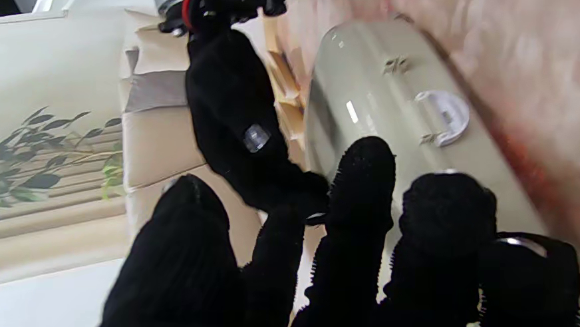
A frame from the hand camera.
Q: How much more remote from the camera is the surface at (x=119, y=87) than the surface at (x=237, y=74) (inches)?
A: approximately 25.1in
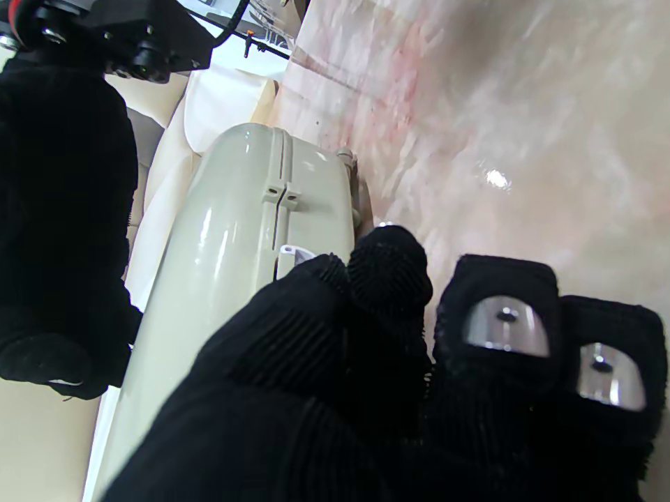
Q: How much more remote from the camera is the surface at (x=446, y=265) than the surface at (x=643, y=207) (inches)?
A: approximately 2.8in
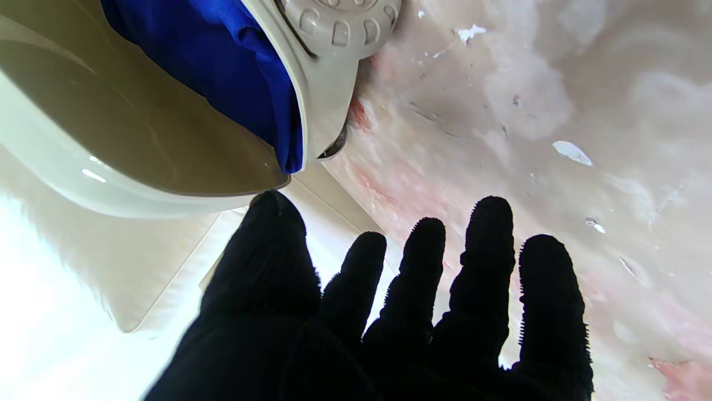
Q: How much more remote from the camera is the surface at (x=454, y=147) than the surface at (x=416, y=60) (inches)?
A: approximately 1.2in
